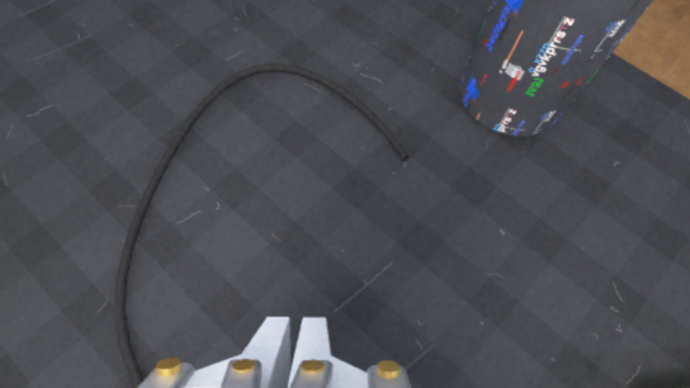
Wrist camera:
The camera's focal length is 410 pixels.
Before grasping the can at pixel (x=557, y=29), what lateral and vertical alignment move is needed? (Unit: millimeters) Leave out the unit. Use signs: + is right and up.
(+109, +107)
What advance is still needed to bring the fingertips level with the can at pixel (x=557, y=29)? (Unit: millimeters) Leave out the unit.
98
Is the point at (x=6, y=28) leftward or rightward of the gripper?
left
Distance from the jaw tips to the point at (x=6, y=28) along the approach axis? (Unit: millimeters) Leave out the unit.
195
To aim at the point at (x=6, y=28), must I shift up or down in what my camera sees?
up
